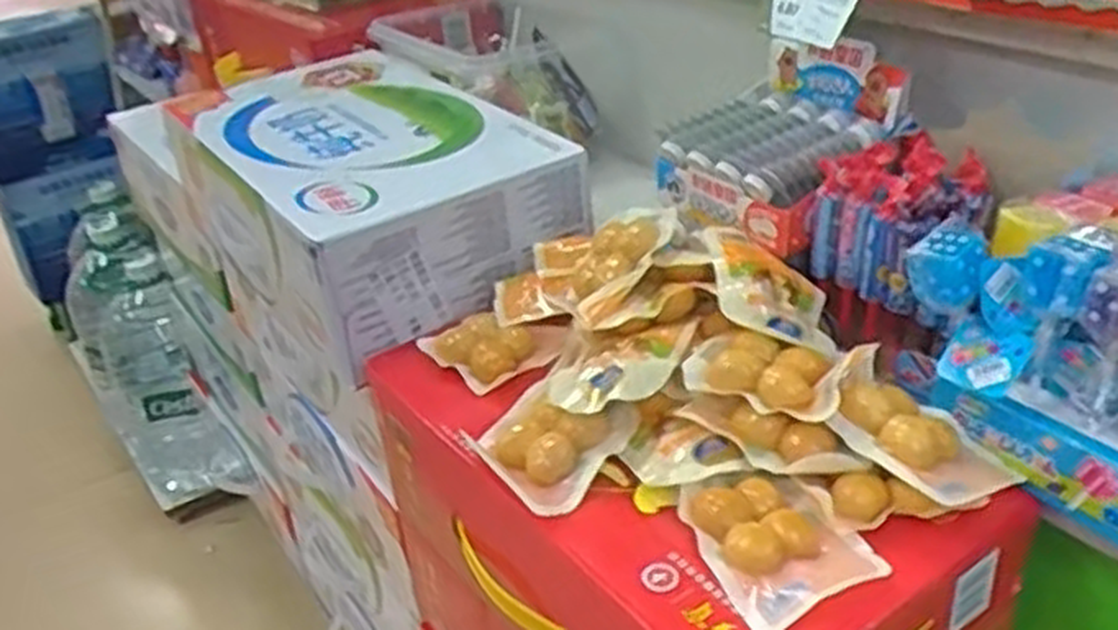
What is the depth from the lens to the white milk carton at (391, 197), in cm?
76.7
